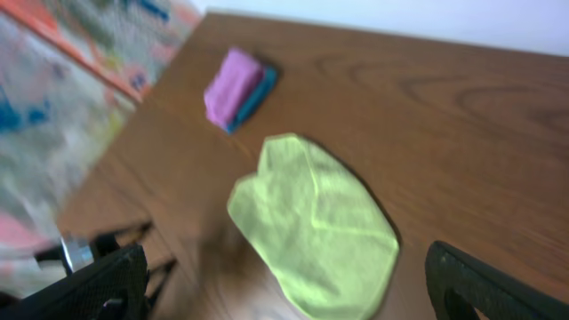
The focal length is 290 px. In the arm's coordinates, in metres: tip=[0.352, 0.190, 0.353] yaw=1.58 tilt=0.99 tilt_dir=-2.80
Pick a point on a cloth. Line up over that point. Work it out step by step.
Cloth: pixel (307, 216)
Spot straight below the gripper: (402, 299)
Offset right in the picture ≈ -0.131 m
Offset up in the picture ≈ 0.129 m
Picture right, in the arm's axes = (cos(yaw), sin(yaw)) = (cos(1.58), sin(1.58)) = (-0.009, 1.000)
Picture up, in the arm's axes = (-sin(yaw), cos(yaw)) = (-1.000, -0.009)
Move = offset right * picture right + offset up * picture up = -0.131 * (-0.009, 1.000) + 0.129 * (-1.000, -0.009) = (-0.128, -0.132) m
New position = tip + move = (0.352, 0.190) + (-0.128, -0.132) = (0.224, 0.058) m
Distance to move = sqrt((-0.128)^2 + (-0.132)^2) = 0.184 m
Lined up before moving (within 0.02 m)? 0.184 >= 0.02, so no
